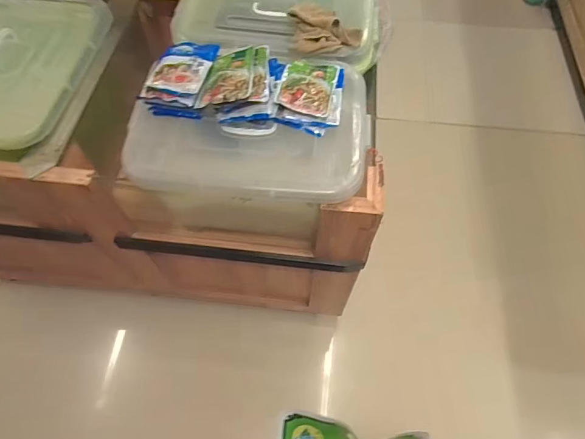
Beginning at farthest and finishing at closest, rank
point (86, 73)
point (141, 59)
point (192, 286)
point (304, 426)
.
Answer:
1. point (192, 286)
2. point (141, 59)
3. point (86, 73)
4. point (304, 426)

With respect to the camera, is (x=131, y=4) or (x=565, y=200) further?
(x=565, y=200)

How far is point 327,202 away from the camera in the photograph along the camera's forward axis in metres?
0.736

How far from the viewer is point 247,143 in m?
0.778

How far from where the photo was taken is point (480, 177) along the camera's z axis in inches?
71.27

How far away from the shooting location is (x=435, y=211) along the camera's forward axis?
5.894 feet

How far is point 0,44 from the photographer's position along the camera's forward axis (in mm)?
848

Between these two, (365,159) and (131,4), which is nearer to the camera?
(365,159)

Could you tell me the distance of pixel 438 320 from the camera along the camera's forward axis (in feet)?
6.031

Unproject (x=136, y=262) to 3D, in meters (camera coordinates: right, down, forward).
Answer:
(-0.472, 0.130, 1.183)

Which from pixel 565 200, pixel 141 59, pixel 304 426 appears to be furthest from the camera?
pixel 565 200

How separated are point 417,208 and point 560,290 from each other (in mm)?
719

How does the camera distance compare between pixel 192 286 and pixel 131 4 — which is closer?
pixel 131 4

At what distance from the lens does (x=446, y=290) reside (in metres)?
1.823

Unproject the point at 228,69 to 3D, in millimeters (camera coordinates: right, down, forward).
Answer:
(-124, -291, 757)

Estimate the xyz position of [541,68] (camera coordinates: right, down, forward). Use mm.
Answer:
(1174, -712, 1842)

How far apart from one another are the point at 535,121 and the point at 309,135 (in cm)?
163.4

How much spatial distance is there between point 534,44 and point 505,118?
0.346m

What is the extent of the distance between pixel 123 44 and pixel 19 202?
1.583ft

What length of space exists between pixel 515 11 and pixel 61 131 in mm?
2356

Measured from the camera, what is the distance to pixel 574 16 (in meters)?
1.874

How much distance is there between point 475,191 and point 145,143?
5.156 ft

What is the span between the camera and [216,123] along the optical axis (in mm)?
779
